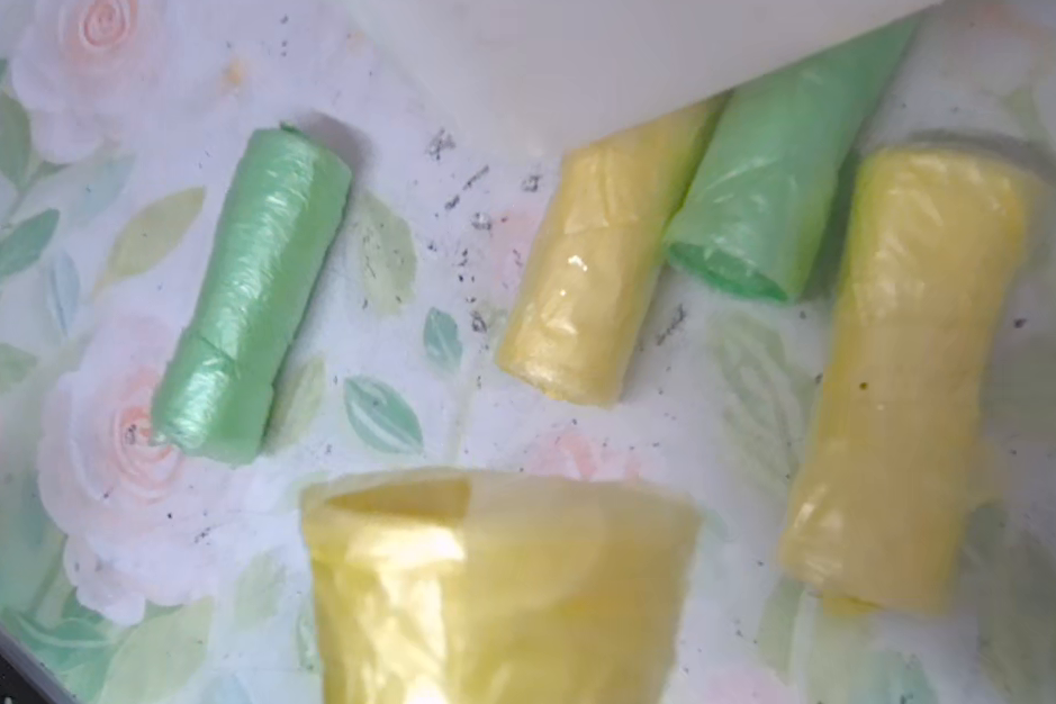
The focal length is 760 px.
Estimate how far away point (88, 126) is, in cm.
32.9
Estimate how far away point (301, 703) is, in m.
0.259
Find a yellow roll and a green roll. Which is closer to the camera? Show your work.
Yellow roll: pixel (944, 210), depth ≈ 17.6 cm
Green roll: pixel (283, 206), depth ≈ 25.1 cm
Compare the depths: 17.6 < 25.1
Closer to the camera: yellow roll
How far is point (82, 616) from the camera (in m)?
0.301
